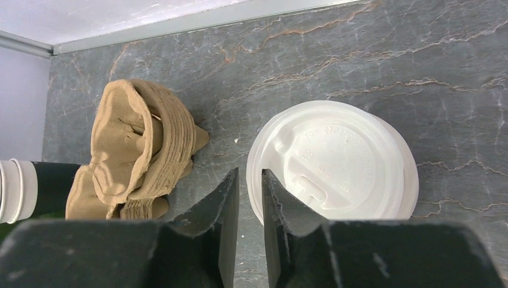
From the fingertips, the distance to the white lid at (x=325, y=146) comes to 0.046 metres.
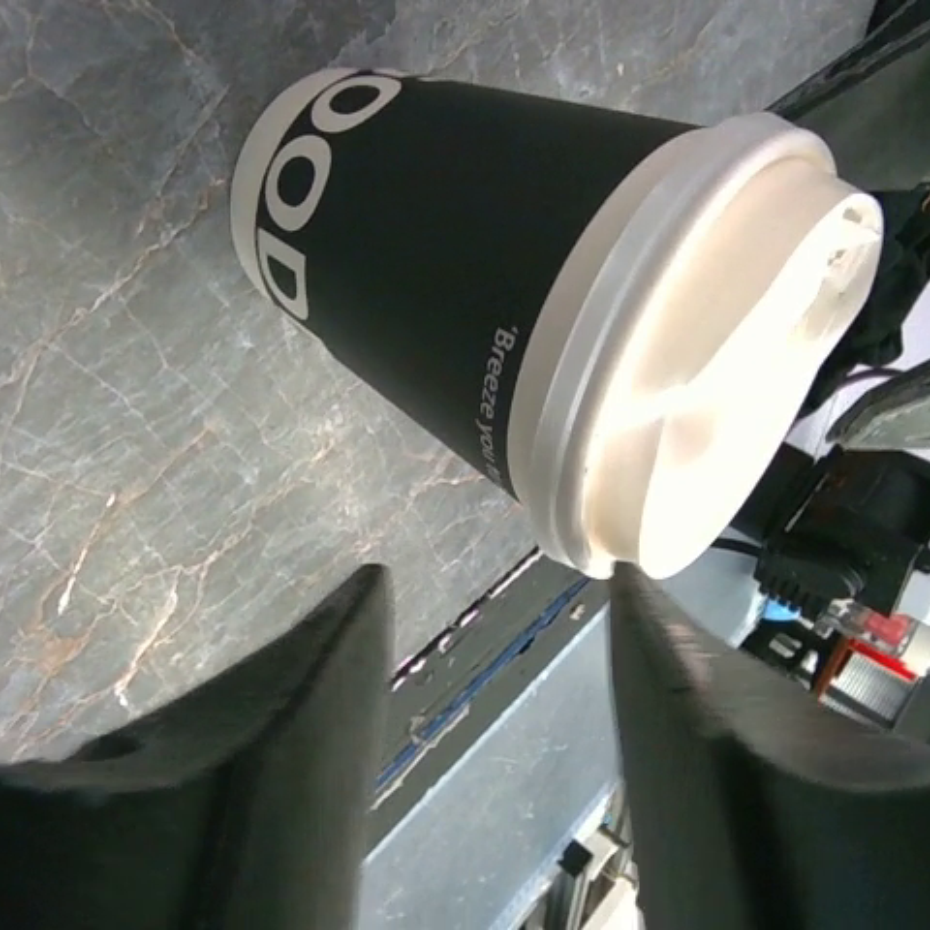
From the fingertips, the distance to the white lid at (x=717, y=272) comes to 0.063 metres.
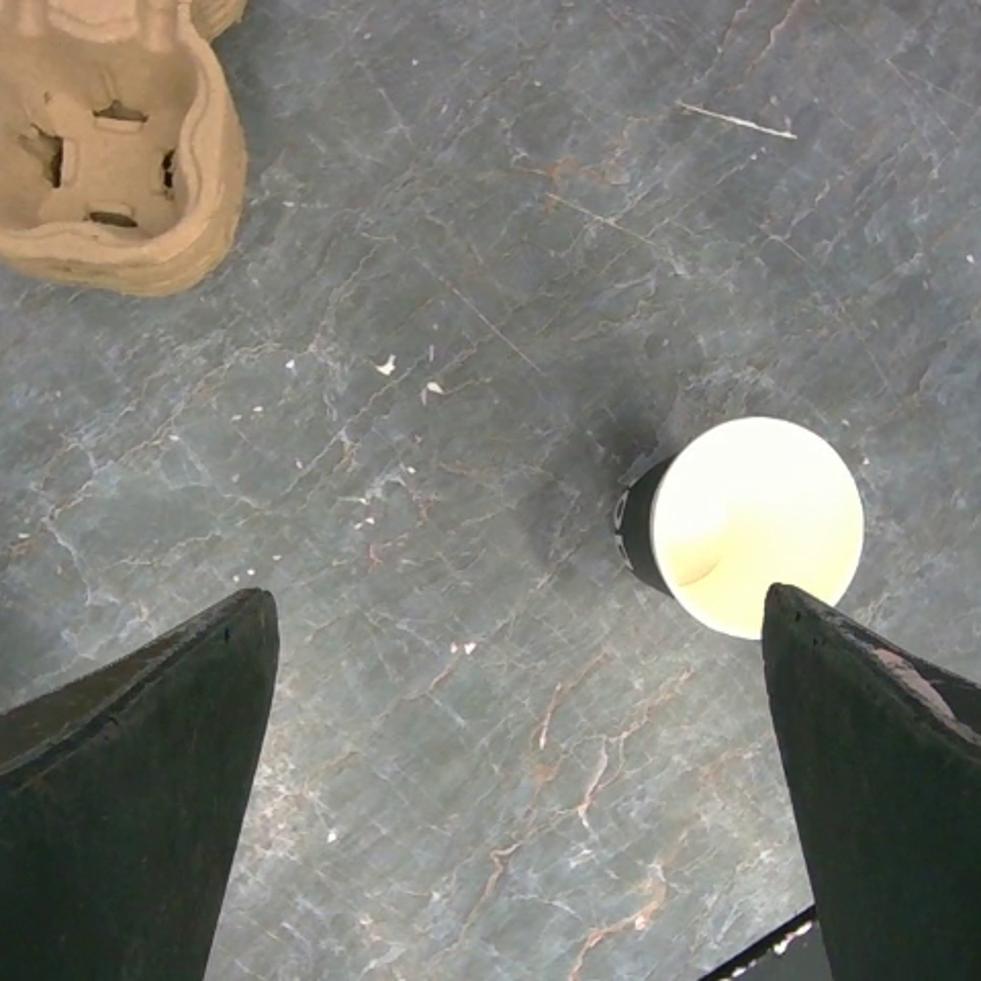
From the fingertips, the distance to the cup at (x=738, y=516) comes to 0.227 metres.
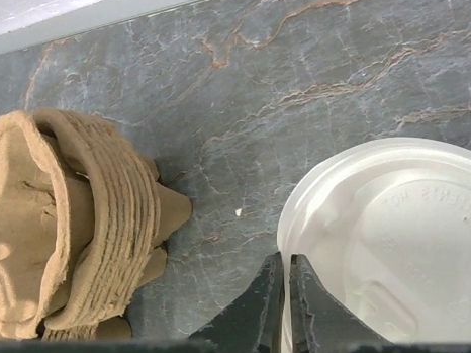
From the fingertips, the distance to the white lid at (x=434, y=242) comes to 0.049 metres.
